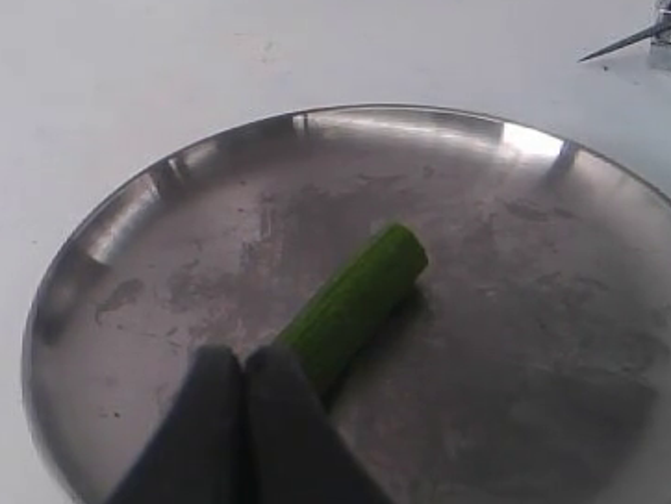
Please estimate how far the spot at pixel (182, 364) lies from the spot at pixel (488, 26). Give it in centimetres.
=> The distance is about 29.7cm.
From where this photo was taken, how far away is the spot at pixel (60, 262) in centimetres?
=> Somewhere near 36.2cm.
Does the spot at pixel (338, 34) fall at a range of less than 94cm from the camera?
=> Yep
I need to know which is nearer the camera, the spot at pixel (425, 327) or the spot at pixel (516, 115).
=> The spot at pixel (425, 327), it seems.
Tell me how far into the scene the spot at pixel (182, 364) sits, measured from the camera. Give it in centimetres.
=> It's roughly 33.4cm from the lens.
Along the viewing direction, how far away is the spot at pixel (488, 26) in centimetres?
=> I'd estimate 53.0cm.
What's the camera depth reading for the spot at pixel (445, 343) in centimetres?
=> I'd say 33.8cm.
